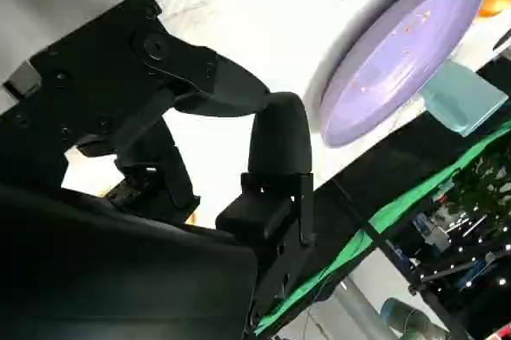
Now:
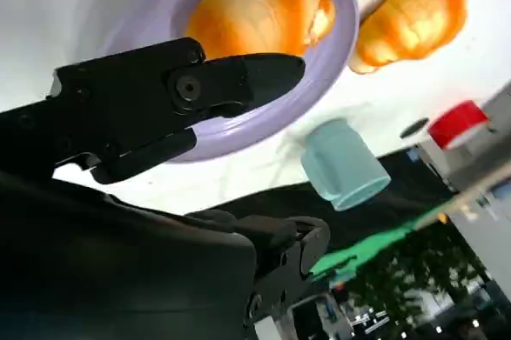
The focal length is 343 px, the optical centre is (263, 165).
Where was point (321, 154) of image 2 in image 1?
[440, 95]
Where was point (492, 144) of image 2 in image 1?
out of view
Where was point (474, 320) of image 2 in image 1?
out of view
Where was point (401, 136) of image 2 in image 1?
[494, 48]
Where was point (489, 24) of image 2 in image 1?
out of view
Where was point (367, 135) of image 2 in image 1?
[465, 61]
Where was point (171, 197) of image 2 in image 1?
[325, 166]
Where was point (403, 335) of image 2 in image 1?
[505, 229]
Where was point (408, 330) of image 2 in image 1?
[510, 222]
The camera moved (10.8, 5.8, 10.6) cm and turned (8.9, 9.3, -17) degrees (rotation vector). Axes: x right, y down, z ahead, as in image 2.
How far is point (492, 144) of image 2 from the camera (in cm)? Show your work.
In image 1: out of view, so can't triangulate
Depth by eye ≈ 187.8 cm
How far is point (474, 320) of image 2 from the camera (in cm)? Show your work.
In image 1: out of view, so can't triangulate
Depth by eye ≈ 392.1 cm
